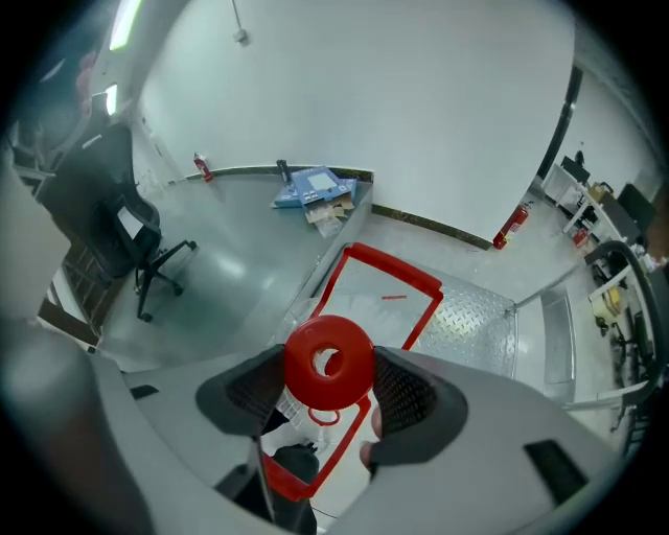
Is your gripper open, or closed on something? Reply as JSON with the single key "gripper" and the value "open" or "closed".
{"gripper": "closed"}
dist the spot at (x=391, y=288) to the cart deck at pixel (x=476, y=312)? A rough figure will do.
43cm
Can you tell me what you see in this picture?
I see a round red object with a hole in its middle between my gripper's fingers, above a red-framed item, in a room with white walls, a black office chair, blue boxes and a metal platform.
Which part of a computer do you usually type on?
You usually type on the keyboard.
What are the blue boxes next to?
The blue boxes are on the floor next to the white wall.
